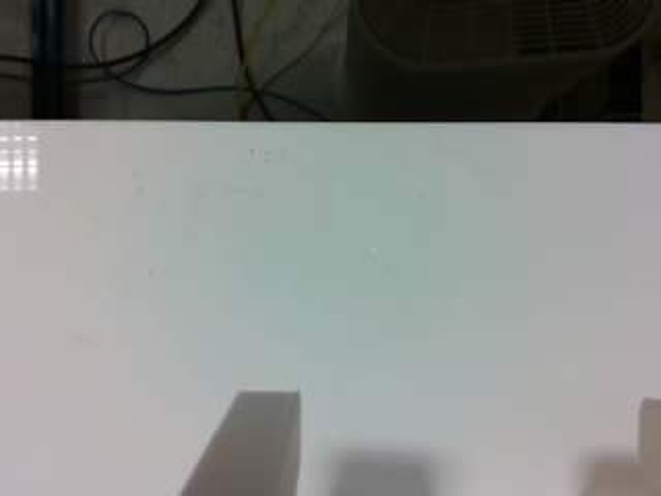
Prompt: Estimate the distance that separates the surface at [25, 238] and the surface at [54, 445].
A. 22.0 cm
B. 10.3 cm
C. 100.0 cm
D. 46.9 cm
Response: B

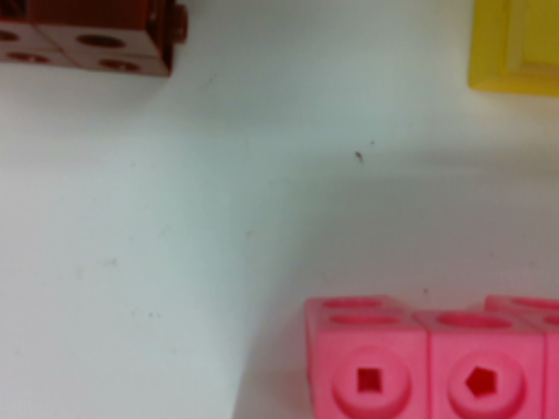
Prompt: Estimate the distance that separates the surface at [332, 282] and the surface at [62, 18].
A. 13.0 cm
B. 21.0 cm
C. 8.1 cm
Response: C

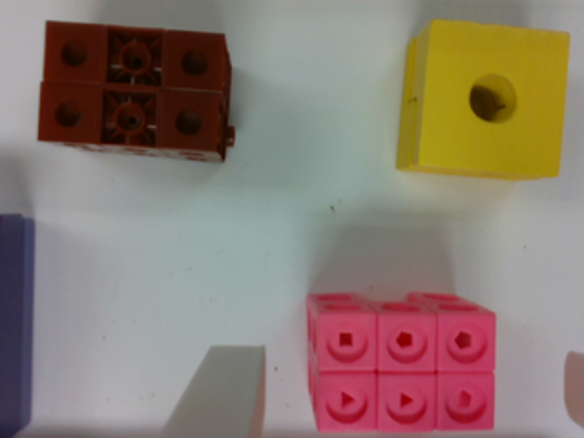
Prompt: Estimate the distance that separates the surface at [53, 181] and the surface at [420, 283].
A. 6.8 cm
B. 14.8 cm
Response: B

